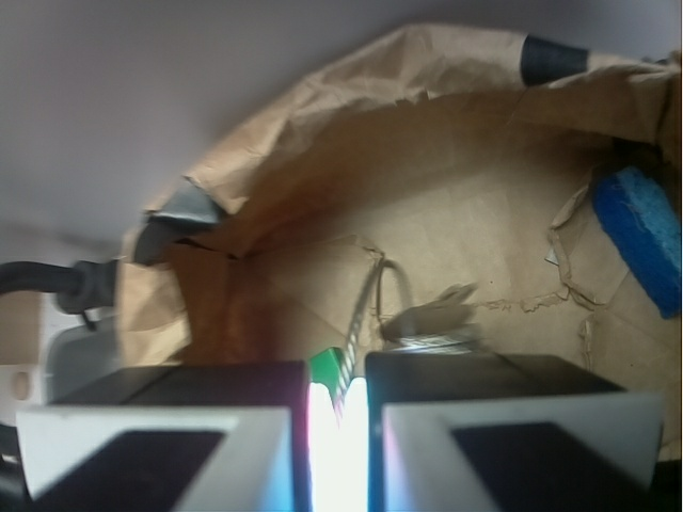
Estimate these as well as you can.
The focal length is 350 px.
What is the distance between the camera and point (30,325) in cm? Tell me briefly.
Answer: Along the camera's viewing axis, point (30,325) is 34.1 cm out.
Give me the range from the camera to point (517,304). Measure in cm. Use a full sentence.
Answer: Seen from the camera, point (517,304) lies at a depth of 18.7 cm.
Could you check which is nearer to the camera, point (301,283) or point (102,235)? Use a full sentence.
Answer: In this photo, of point (301,283) and point (102,235), the one closer to the camera is point (301,283).
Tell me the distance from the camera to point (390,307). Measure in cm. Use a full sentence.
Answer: Relative to the camera, point (390,307) sits at a depth of 20.9 cm.
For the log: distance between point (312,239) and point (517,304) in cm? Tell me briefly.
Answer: The distance separating point (312,239) and point (517,304) is roughly 12.6 cm.
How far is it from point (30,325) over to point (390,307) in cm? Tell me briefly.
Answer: From point (30,325) to point (390,307) it is 37.0 cm.
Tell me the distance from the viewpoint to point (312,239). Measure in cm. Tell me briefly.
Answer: The camera sees point (312,239) at a depth of 23.1 cm.
